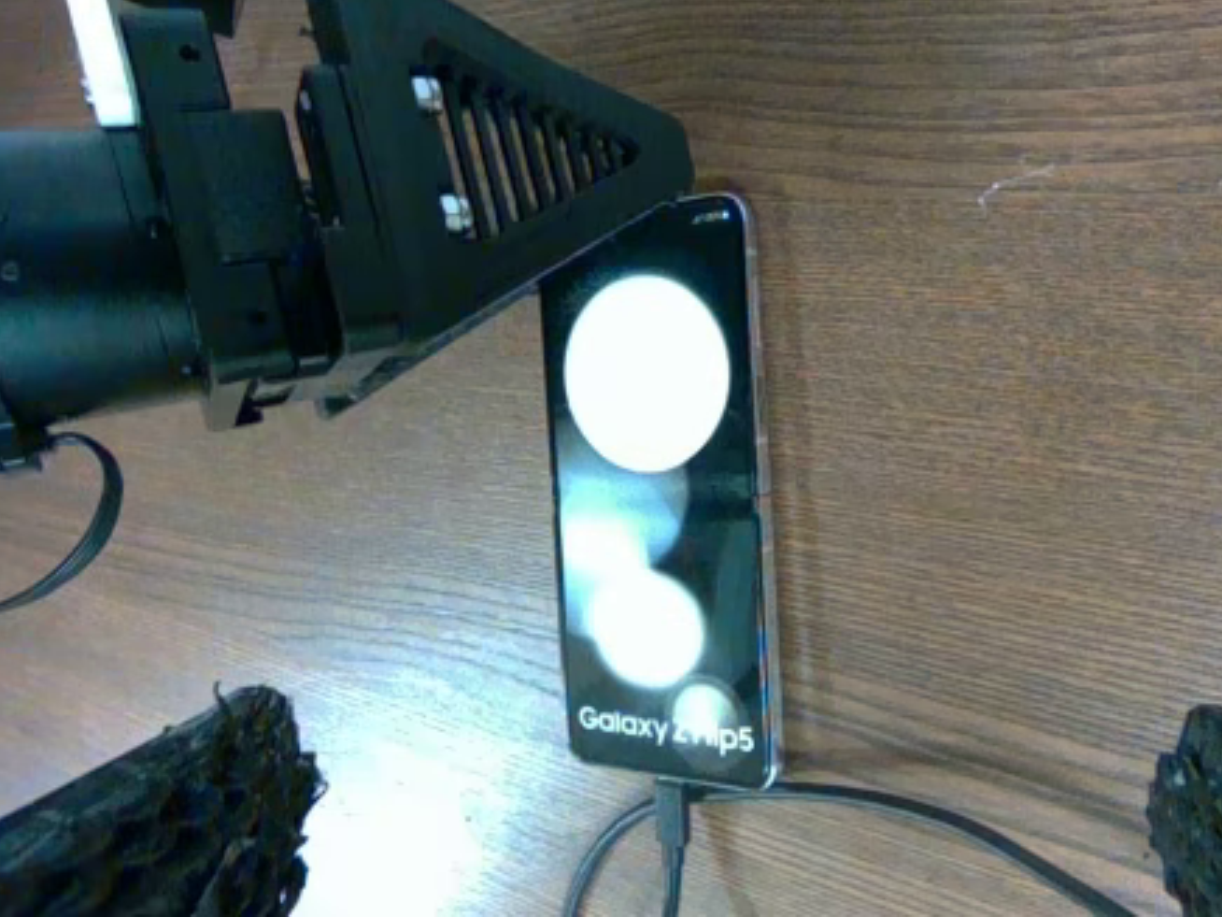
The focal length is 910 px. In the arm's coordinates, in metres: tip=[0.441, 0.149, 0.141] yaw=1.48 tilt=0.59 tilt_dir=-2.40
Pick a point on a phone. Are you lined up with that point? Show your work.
Phone: pixel (648, 304)
Spot straight below the gripper: (1006, 528)
Gap right in the image: about -0.100 m
Gap up in the image: about 0.057 m
Image right, in the arm's axes = (cos(yaw), sin(yaw)) = (cos(1.48), sin(1.48)) = (0.091, 0.996)
Image up, in the arm's axes = (-sin(yaw), cos(yaw)) = (-0.996, 0.091)
Move = gap right * image right + gap up * image up = -0.100 * (0.091, 0.996) + 0.057 * (-0.996, 0.091) = (-0.066, -0.094) m
Target = tip + move = (0.441, 0.149) + (-0.066, -0.094) = (0.375, 0.055) m
Distance to move = sqrt((-0.066)^2 + (-0.094)^2) = 0.115 m
Lined up (within 0.02 m)? 0.115 >= 0.02, so no
